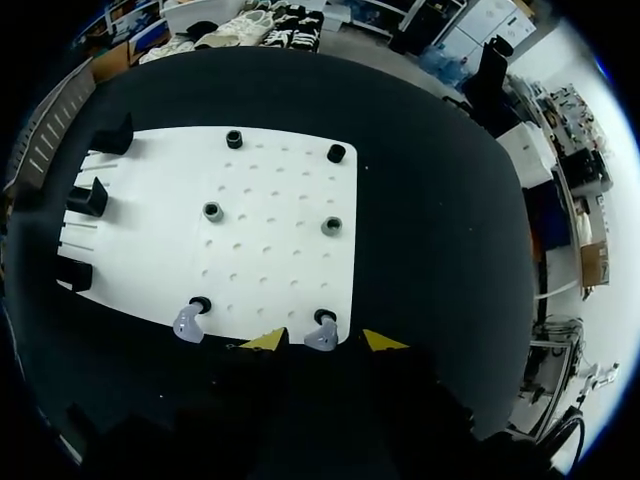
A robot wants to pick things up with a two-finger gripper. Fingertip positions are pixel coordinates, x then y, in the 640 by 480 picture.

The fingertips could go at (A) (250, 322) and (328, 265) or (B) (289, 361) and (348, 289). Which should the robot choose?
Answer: B

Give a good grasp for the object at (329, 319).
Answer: [[298, 307], [339, 344]]

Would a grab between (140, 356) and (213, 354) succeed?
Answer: No

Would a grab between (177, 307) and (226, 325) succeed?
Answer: Yes

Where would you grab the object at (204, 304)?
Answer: [[172, 317], [226, 313]]

